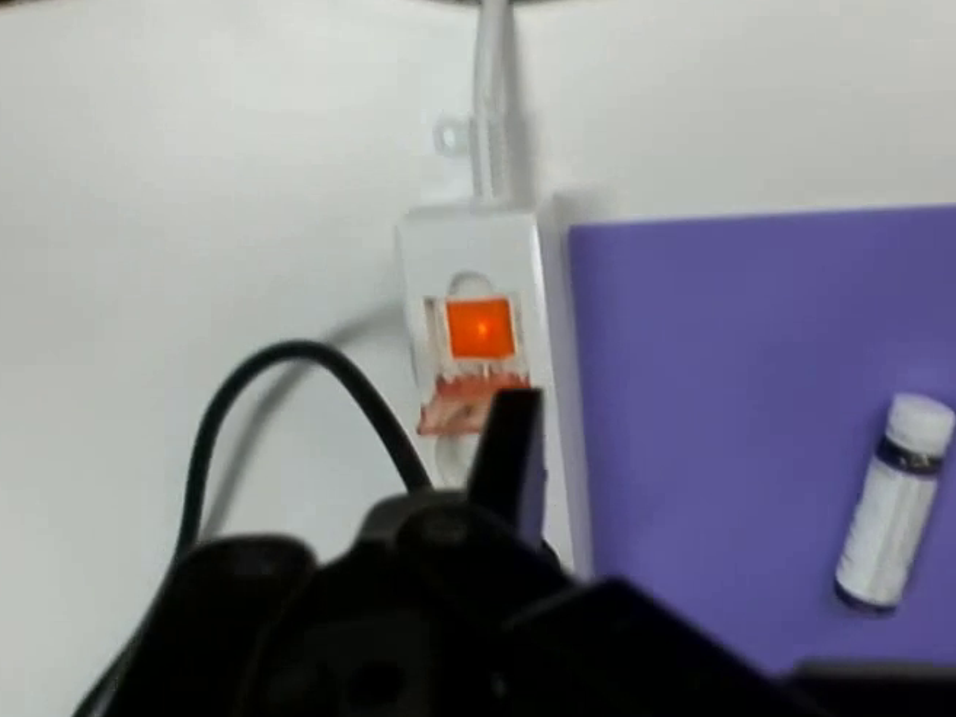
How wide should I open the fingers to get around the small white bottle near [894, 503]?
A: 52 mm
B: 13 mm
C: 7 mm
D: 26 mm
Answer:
D: 26 mm
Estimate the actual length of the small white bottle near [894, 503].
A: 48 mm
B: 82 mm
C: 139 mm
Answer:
B: 82 mm
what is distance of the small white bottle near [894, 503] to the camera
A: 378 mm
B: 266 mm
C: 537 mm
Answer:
A: 378 mm
